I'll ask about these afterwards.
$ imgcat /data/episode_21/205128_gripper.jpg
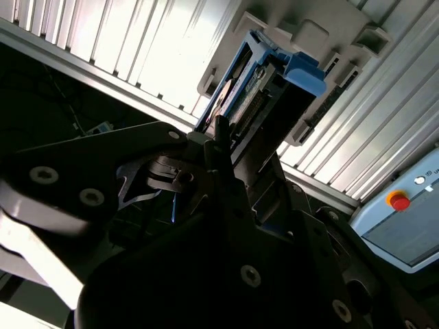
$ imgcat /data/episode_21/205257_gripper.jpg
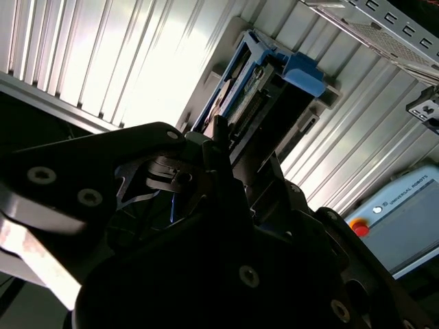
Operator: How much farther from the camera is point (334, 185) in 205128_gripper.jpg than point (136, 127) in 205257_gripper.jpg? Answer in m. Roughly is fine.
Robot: 0.43 m.
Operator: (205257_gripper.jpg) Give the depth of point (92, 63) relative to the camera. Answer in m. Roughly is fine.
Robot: About 0.44 m.
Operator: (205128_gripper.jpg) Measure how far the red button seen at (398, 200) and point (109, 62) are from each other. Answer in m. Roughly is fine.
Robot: About 0.55 m.
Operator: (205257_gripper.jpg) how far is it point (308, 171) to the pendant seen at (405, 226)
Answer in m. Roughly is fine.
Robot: About 0.24 m.
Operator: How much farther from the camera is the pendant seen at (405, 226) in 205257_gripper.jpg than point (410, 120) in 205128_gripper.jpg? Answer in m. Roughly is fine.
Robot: 0.09 m.
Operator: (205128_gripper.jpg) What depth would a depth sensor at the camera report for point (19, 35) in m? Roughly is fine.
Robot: About 0.42 m.
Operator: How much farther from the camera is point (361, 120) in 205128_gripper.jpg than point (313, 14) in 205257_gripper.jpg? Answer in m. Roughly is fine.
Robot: 0.07 m.
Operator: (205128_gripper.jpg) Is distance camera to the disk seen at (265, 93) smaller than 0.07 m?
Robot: No.
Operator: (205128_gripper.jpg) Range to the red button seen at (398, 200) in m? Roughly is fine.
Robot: About 0.48 m.
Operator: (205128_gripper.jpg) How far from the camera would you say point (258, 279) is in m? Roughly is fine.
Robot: About 0.07 m.
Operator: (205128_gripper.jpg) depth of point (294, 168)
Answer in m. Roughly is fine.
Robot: About 0.52 m.
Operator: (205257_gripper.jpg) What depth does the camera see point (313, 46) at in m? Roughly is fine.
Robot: About 0.42 m.
